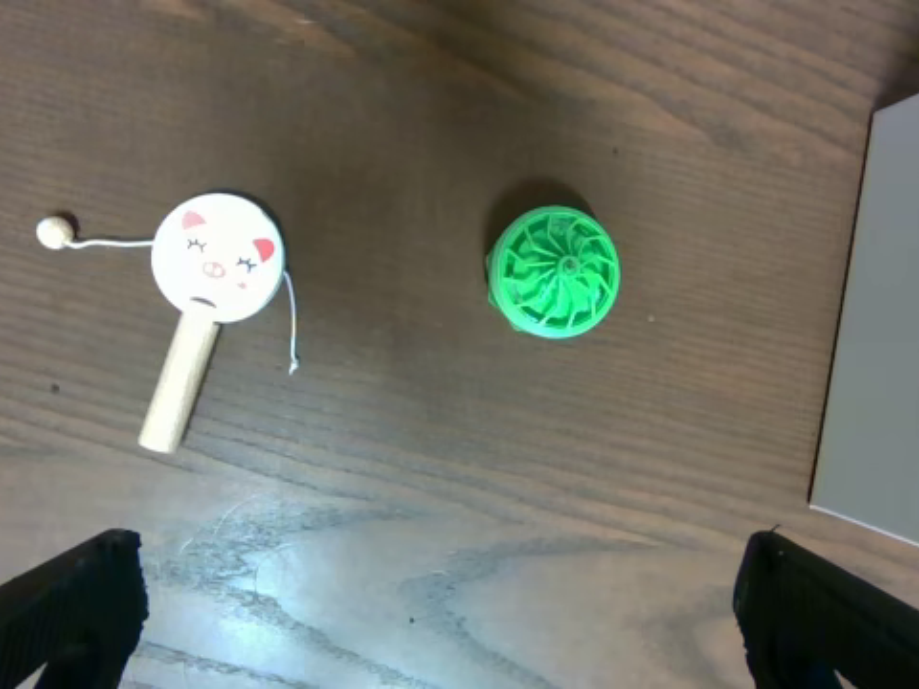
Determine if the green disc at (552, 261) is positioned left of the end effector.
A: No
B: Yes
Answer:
A
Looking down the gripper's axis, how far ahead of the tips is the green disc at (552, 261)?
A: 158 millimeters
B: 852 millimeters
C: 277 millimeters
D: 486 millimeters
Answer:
A
